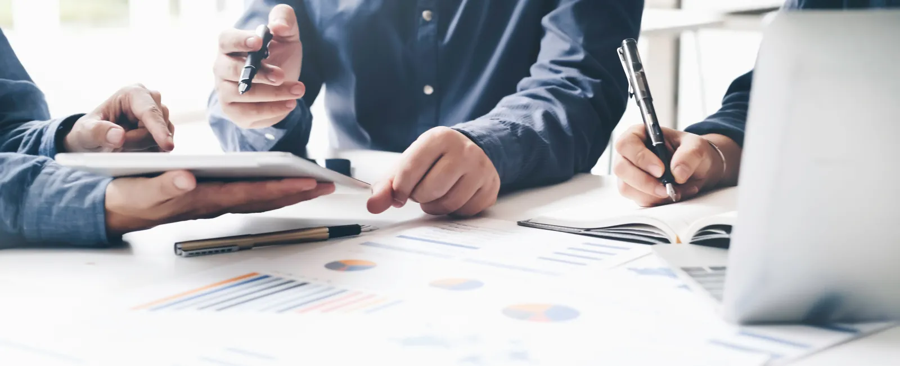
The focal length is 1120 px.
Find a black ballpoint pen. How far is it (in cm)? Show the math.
Pixel: (266, 239)
Opposite edges: (175, 250), (376, 228)
Size in the image = sqrt((376 - 175)^2 + (250 - 228)^2) = 202 px
Physical size: about 15.5 cm
Depth = focal length * physical size / size in the image = 1120 * 15.5 / 202 = 85.9 cm
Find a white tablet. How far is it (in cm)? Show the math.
Pixel: (207, 166)
Opposite edges: (56, 157), (369, 187)
Size in the image = sqrt((369 - 56)^2 + (187 - 157)^2) = 314 px
Physical size: about 22.8 cm
Depth = focal length * physical size / size in the image = 1120 * 22.8 / 314 = 81.3 cm
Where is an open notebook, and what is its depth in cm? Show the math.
Pixel: (652, 220)
Opposite edges: (518, 223), (736, 217)
Size in the image = sqrt((736 - 518)^2 + (223 - 217)^2) = 218 px
Physical size: about 16.8 cm
Depth = focal length * physical size / size in the image = 1120 * 16.8 / 218 = 86.3 cm
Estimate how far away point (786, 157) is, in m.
0.624
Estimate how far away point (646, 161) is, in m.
0.938
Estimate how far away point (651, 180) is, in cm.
94.1
